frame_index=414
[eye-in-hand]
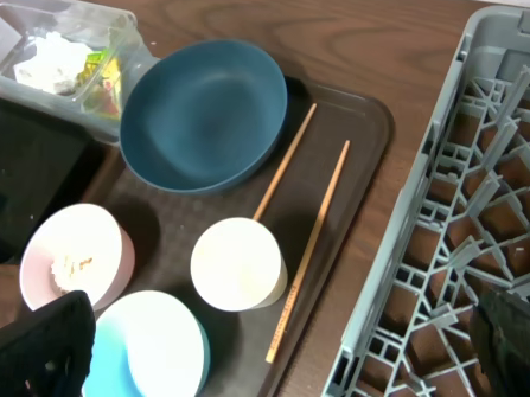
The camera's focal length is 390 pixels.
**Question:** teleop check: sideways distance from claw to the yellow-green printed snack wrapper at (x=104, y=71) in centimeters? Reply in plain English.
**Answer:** Looks like 19.3 centimetres to the left.

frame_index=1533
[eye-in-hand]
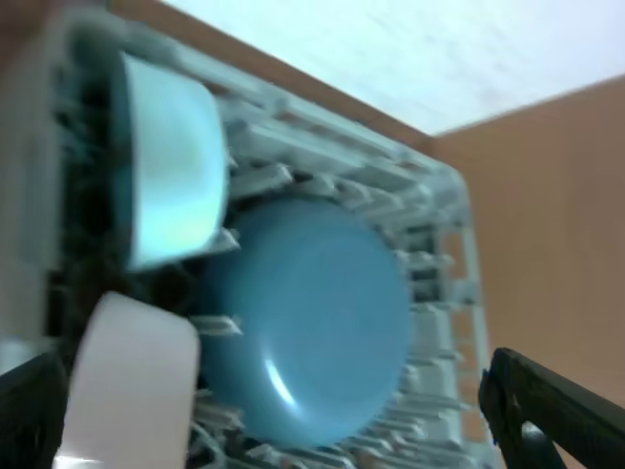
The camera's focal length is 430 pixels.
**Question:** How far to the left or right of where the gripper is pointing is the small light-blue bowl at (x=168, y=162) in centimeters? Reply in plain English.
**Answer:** Maybe 4.6 centimetres to the left.

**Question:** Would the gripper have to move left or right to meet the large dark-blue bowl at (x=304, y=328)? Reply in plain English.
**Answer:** Right for the large dark-blue bowl at (x=304, y=328).

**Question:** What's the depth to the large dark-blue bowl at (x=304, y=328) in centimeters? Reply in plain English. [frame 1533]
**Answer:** Its depth is about 28.6 centimetres.

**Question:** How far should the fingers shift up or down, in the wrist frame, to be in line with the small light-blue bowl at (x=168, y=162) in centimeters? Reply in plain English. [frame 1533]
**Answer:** 2.0 centimetres up.

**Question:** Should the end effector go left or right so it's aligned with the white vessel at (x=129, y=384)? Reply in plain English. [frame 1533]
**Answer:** I'm going with left.

